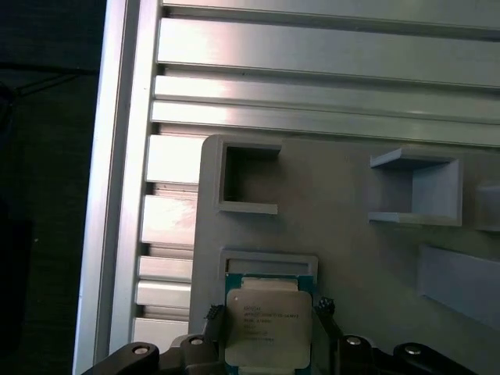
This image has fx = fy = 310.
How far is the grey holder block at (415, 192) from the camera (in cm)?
16.1
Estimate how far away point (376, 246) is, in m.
0.194
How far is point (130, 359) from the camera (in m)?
0.098
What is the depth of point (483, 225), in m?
0.189
